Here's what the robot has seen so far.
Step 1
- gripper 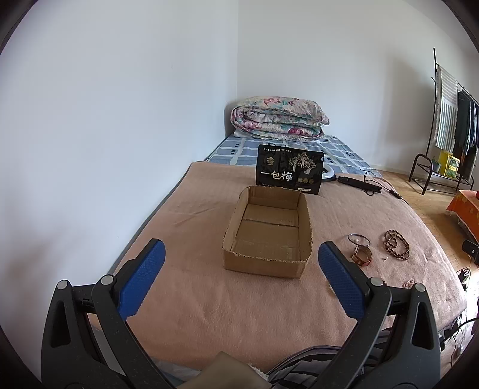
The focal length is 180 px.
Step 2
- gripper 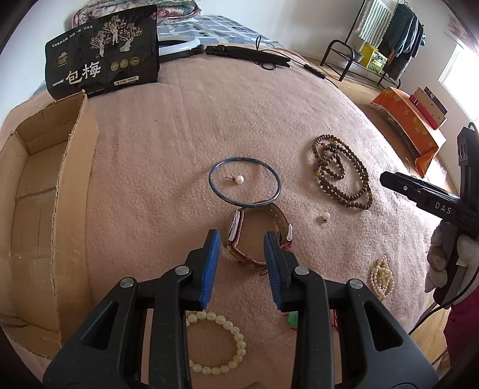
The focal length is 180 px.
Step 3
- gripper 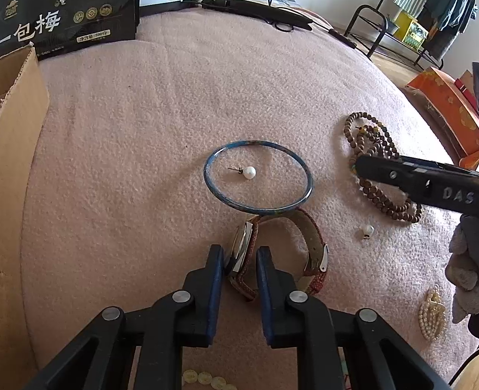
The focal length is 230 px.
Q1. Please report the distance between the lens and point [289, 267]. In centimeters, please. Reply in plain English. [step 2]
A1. I'd say 8.0 centimeters.

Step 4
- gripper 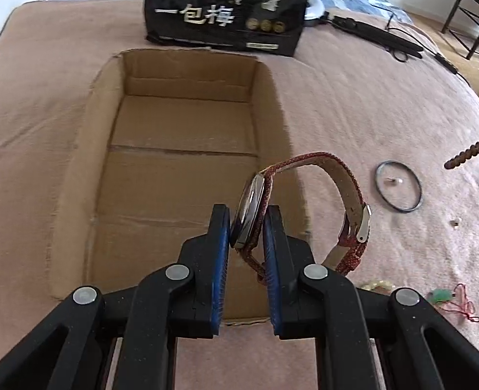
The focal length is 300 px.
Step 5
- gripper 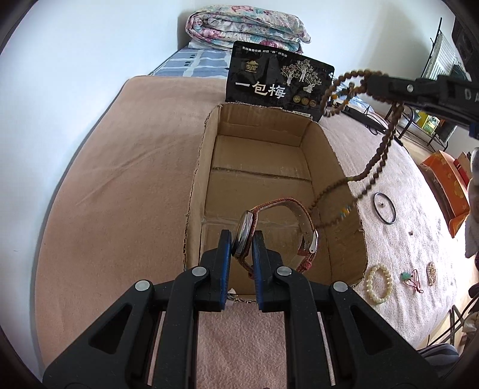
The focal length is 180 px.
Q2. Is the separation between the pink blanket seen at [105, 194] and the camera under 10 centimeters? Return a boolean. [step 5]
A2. False

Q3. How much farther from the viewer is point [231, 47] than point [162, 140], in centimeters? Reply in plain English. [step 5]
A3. It's 55.9 centimeters deeper.

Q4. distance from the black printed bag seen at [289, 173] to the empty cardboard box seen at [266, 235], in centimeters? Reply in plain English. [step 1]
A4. 27.3 centimeters

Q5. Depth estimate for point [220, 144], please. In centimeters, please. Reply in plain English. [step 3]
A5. It's about 16.6 centimeters away.

